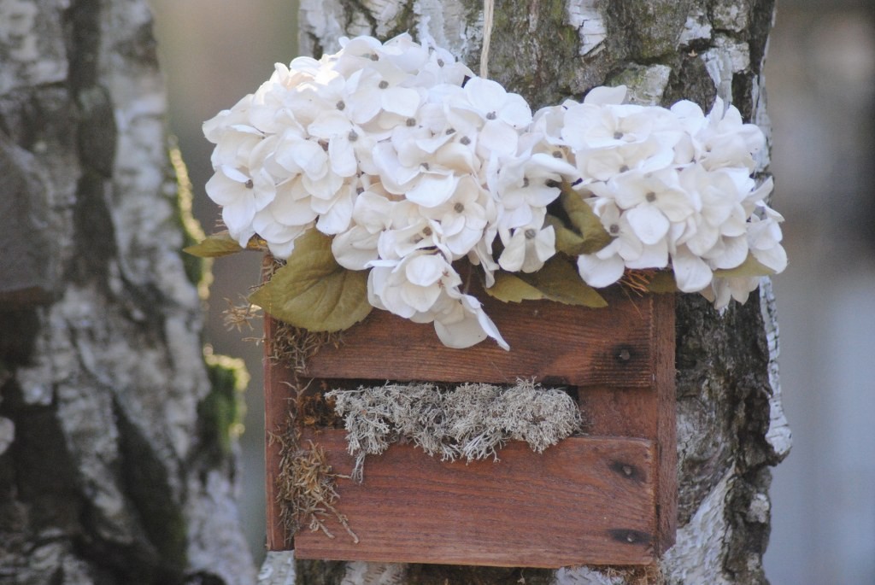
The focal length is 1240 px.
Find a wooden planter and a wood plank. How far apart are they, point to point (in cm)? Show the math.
Wooden planter: at (524, 482), depth ≈ 74.9 cm
Wood plank: at (497, 506), depth ≈ 75.2 cm
Offset across the image ≈ 2.2 cm
Depth offset = 75.2 - 74.9 = 0.3 cm
Straight-line distance = √(offset across the image² + depth offset²) = √(2.2² + 0.3²) = 2.2 cm
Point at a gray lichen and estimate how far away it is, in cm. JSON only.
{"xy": [454, 418], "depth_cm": 74.3}
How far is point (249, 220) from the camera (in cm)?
73.0
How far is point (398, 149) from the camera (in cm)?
71.0
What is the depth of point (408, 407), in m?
0.75
